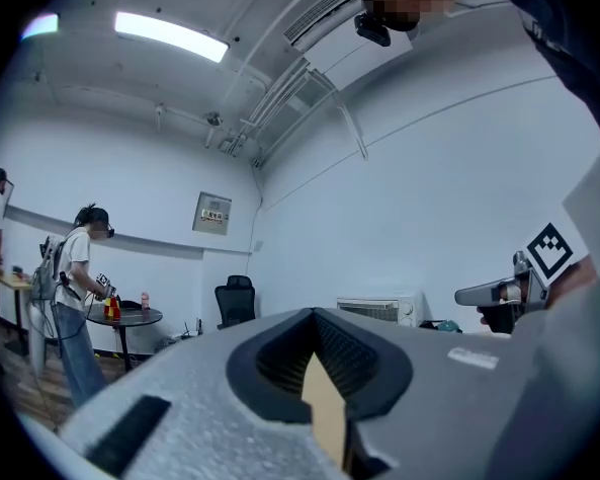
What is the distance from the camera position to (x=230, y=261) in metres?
1.987

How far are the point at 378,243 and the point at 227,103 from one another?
245.3 centimetres

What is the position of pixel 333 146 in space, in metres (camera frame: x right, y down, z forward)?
(0.328, -0.940, 1.356)

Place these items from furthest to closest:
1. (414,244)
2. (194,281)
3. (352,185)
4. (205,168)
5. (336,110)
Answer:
(205,168)
(194,281)
(336,110)
(352,185)
(414,244)

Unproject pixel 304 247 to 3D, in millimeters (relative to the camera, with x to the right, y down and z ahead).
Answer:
(39, 75, 1484)

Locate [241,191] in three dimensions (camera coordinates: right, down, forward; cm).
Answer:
(-90.7, -73.5, 221.4)

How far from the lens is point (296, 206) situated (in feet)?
5.446

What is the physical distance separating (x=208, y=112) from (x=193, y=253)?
190.3 cm

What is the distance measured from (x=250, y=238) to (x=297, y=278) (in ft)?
3.573

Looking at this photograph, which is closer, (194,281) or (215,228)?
(194,281)

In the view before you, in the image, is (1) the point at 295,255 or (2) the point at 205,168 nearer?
(1) the point at 295,255

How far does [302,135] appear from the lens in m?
1.787

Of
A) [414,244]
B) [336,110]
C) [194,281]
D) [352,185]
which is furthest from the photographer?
[194,281]

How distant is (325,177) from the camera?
1.390 m

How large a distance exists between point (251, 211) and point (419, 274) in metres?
2.211

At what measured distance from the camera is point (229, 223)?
2.032m

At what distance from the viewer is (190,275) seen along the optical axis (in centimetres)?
164.9

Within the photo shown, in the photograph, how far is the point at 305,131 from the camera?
1.752m

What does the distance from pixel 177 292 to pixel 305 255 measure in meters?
1.578

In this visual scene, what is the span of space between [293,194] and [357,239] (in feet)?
3.229

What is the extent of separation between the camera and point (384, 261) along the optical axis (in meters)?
0.888

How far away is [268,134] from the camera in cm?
200.8

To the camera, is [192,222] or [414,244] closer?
[414,244]
